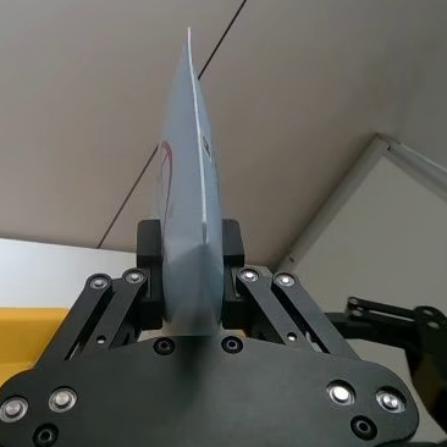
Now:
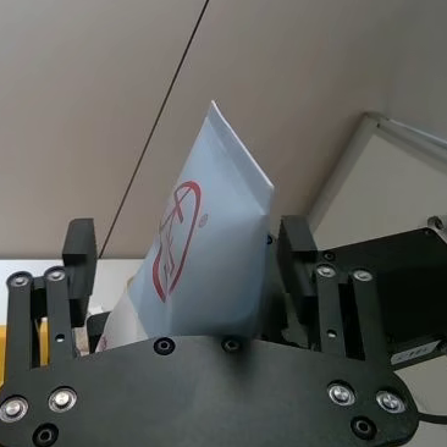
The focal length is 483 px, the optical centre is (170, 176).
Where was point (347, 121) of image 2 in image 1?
[358, 140]
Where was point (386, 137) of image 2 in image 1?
[395, 161]
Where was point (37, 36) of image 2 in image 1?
[70, 17]
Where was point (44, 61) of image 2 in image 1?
[74, 44]
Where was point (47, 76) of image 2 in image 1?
[74, 59]
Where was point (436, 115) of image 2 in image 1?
[443, 144]
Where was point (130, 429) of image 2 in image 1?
on the gripper
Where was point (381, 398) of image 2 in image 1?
on the gripper
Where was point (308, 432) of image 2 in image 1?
on the gripper
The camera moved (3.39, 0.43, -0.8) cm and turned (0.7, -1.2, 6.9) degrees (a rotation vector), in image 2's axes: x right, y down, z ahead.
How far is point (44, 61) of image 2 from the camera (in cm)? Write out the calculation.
Same point in image 1: (74, 44)
Lens distortion: small
Without the rotation = (74, 44) rotated by (-0.7, 1.2, -6.9) degrees = (70, 63)
Parallax in x = 70 - 44 = 26 px
Pixels from centre = 70 - 170 = -100 px
Depth = (focal length × move right - pixels from centre × move ahead) / parallax = (483 × 3.39 - (-100) × (-0.8)) / 26 = (1637.37 - 80) / 26 = 1557.37 / 26 = 59.9 cm
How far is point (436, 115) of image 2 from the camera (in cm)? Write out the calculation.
Same point in image 1: (443, 144)
Lens distortion: small
Without the rotation = (443, 144) rotated by (-0.7, 1.2, -6.9) degrees = (451, 116)
Parallax in x = 451 - 436 = 15 px
Pixels from centre = 451 - 170 = 281 px
Depth = (focal length × move right - pixels from centre × move ahead) / parallax = (483 × 3.39 - 281 × (-0.8)) / 15 = (1637.37 - (-224.8)) / 15 = 1862.17 / 15 = 124.1 cm
